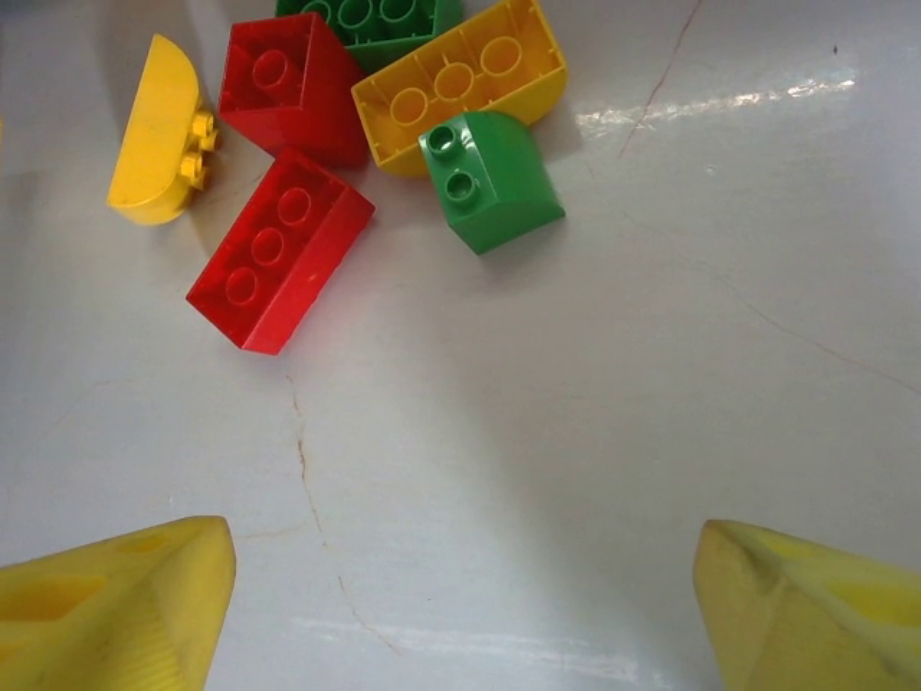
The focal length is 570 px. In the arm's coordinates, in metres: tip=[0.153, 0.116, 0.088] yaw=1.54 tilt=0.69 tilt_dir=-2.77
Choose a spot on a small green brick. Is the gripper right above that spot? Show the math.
Small green brick: pixel (487, 172)
Spot straight below the gripper: (545, 499)
Gap right in the picture ≈ -0.010 m
Gap up in the picture ≈ 0.091 m
Picture right, in the arm's axes = (cos(yaw), sin(yaw)) = (cos(1.54), sin(1.54)) = (0.031, 1.000)
Picture up, in the arm's axes = (-sin(yaw), cos(yaw)) = (-1.000, 0.031)
Move = gap right * picture right + gap up * picture up = -0.010 * (0.031, 1.000) + 0.091 * (-1.000, 0.031) = (-0.091, -0.007) m
New position = tip + move = (0.153, 0.116) + (-0.091, -0.007) = (0.062, 0.109) m
Length of the move = sqrt((-0.091)^2 + (-0.007)^2) = 0.091 m
Lined up (within 0.02 m)? 0.091 >= 0.02, so no
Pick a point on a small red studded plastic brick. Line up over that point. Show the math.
Small red studded plastic brick: pixel (302, 219)
Spot straight below the gripper: (545, 499)
Gap right in the picture ≈ -0.074 m
Gap up in the picture ≈ 0.087 m
Picture right, in the arm's axes = (cos(yaw), sin(yaw)) = (cos(1.54), sin(1.54)) = (0.031, 1.000)
Picture up, in the arm's axes = (-sin(yaw), cos(yaw)) = (-1.000, 0.031)
Move = gap right * picture right + gap up * picture up = -0.074 * (0.031, 1.000) + 0.087 * (-1.000, 0.031) = (-0.089, -0.071) m
New position = tip + move = (0.153, 0.116) + (-0.089, -0.071) = (0.064, 0.045) m
Length of the move = sqrt((-0.089)^2 + (-0.071)^2) = 0.114 m
Lined up already (within 0.02 m)? 0.114 >= 0.02, so no
